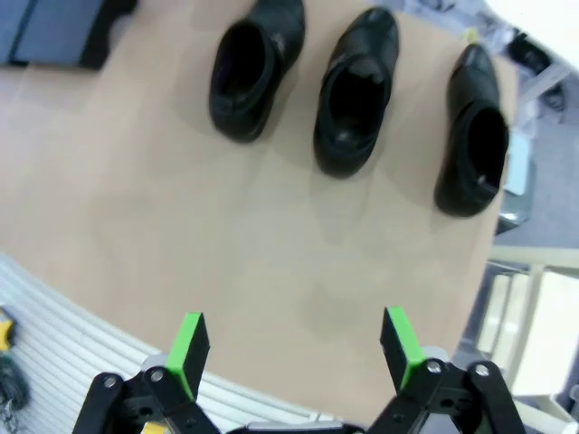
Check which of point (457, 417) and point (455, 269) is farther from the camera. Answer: Probably point (455, 269).
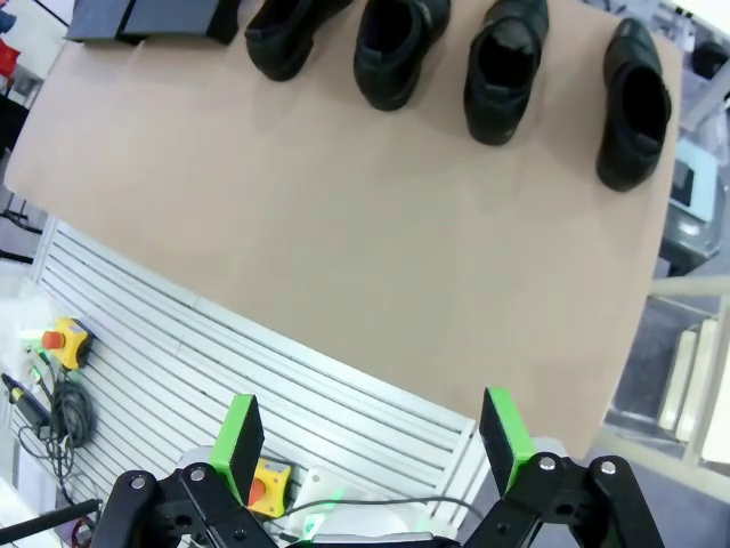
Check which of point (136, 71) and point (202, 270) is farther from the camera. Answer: Probably point (136, 71).
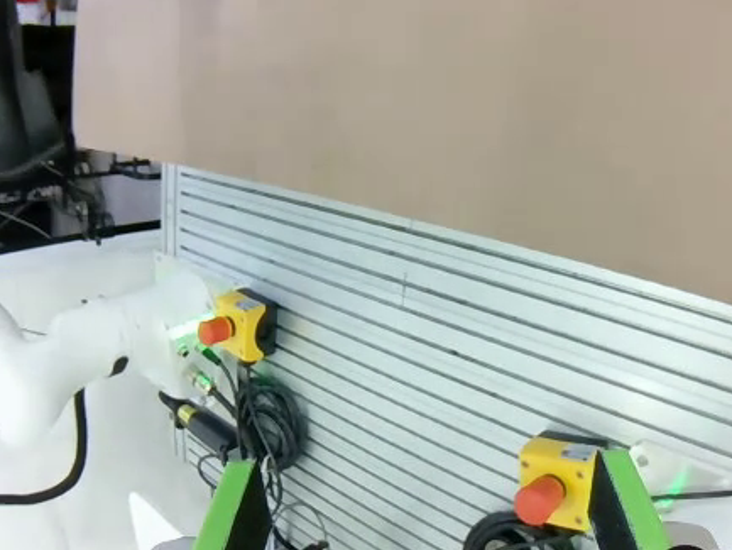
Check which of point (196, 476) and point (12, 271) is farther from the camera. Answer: Probably point (196, 476).
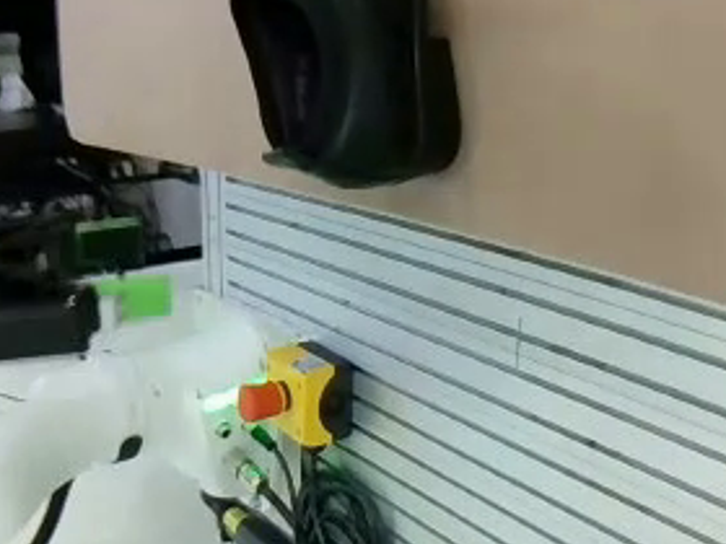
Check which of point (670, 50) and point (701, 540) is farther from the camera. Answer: Probably point (701, 540).
